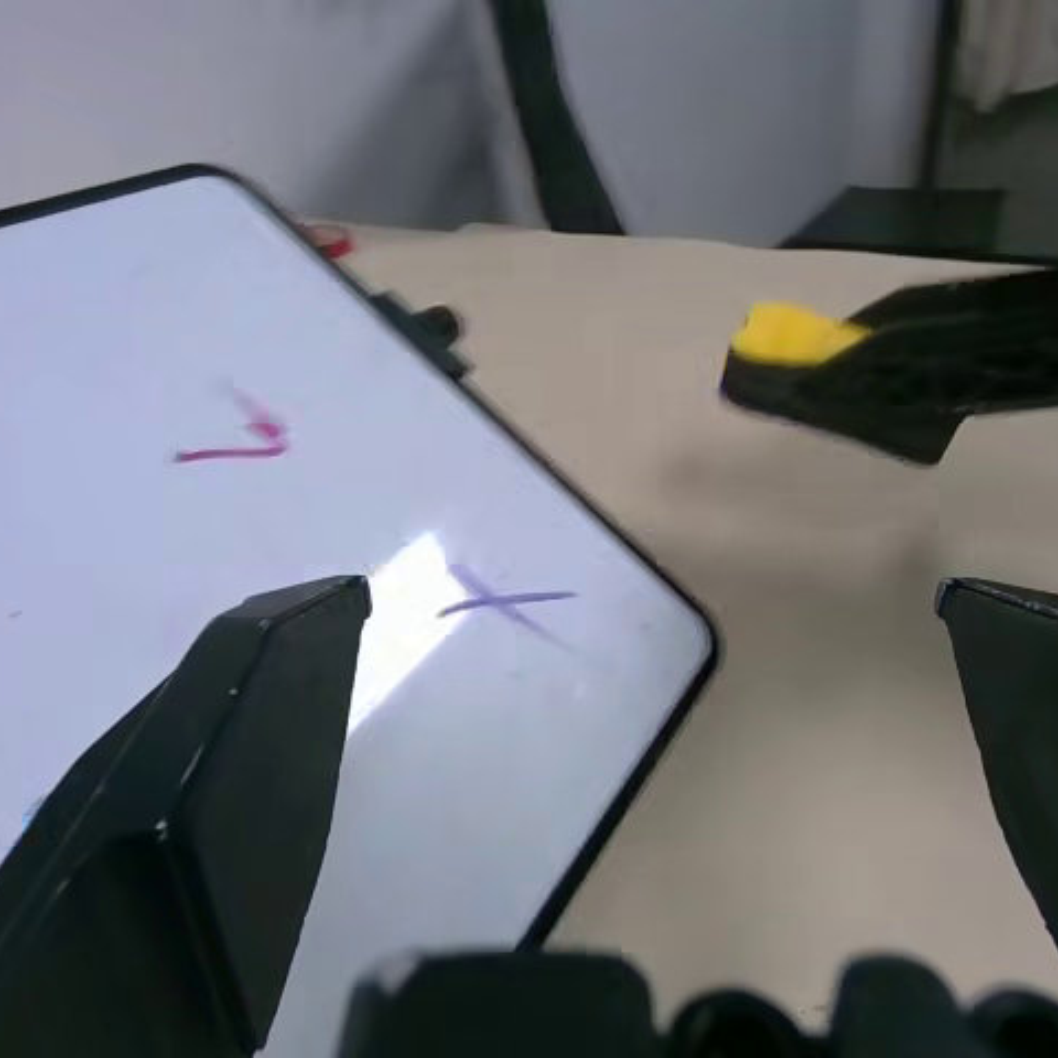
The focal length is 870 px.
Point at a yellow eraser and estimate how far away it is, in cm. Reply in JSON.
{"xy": [785, 336], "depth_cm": 23.4}
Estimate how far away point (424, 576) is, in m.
0.21
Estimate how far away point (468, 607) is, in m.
0.21
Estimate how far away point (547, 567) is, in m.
0.23
